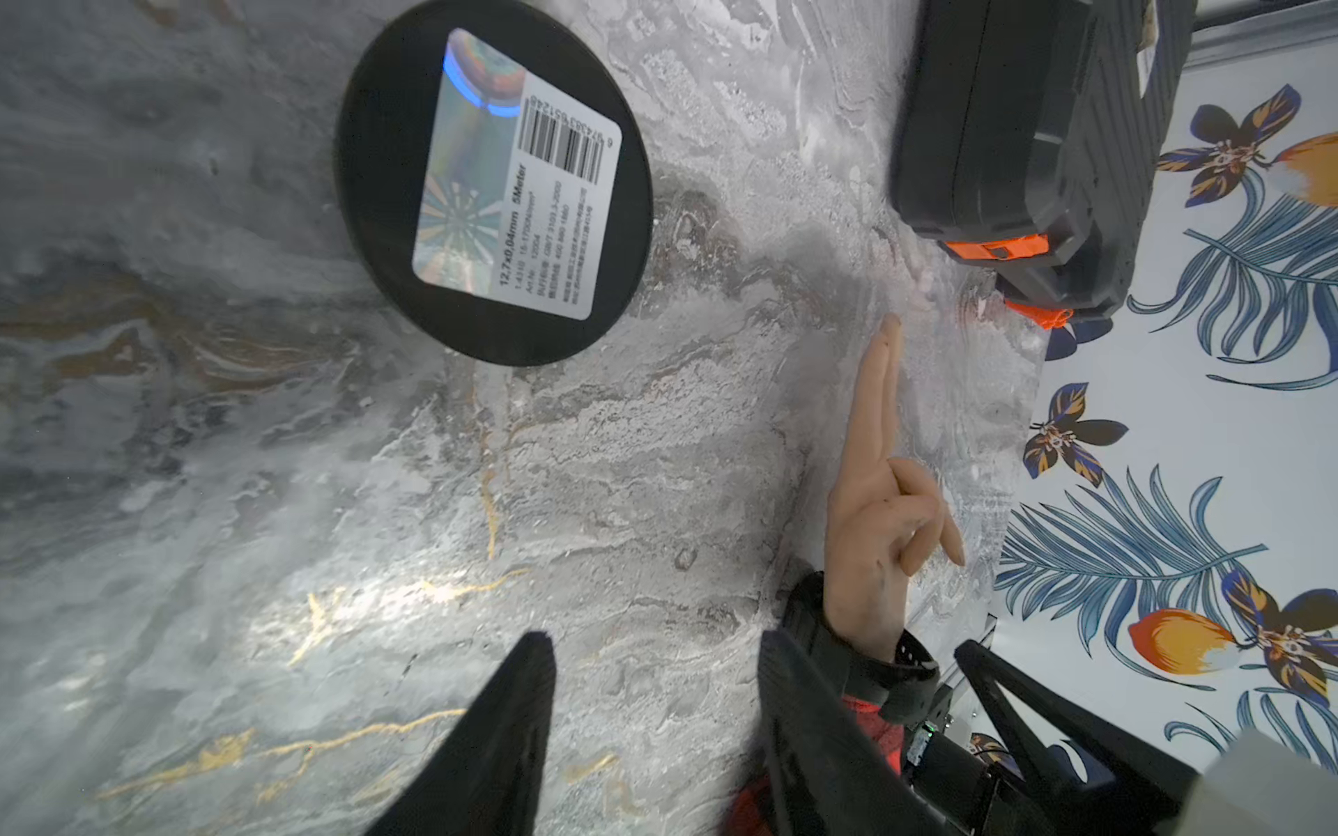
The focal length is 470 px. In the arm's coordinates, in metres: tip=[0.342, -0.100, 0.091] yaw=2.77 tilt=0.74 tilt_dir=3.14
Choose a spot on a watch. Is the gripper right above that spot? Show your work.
Watch: pixel (899, 683)
Where the gripper would land: (500, 515)
Gap right in the image ~ 0.181 m
Gap up in the image ~ -0.125 m
Image right, in the arm's axes = (cos(yaw), sin(yaw)) = (cos(2.77), sin(2.77)) = (-0.932, 0.363)
Image up, in the arm's axes = (-sin(yaw), cos(yaw)) = (-0.363, -0.932)
Move = gap right * image right + gap up * image up = 0.181 * (-0.932, 0.363) + (-0.125) * (-0.363, -0.932) = (-0.123, 0.182) m
Target = tip + move = (0.342, -0.100) + (-0.123, 0.182) = (0.219, 0.082) m
Length of the move = sqrt((-0.123)**2 + 0.182**2) = 0.220 m
Lined up (within 0.02 m)? 0.220 >= 0.02, so no
